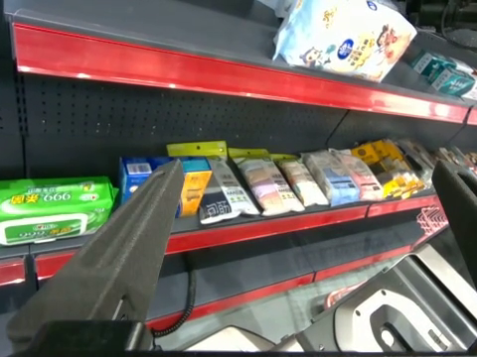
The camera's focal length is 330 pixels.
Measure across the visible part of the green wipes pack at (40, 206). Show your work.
Actual size ~ 11.1 cm
Opposite edges: (39, 179), (42, 241)
Size in pixels = sqrt((42 - 39)**2 + (241 - 179)**2) = 62 px
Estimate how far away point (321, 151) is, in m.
1.080
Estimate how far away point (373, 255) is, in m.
1.560
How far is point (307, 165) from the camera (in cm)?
101.9
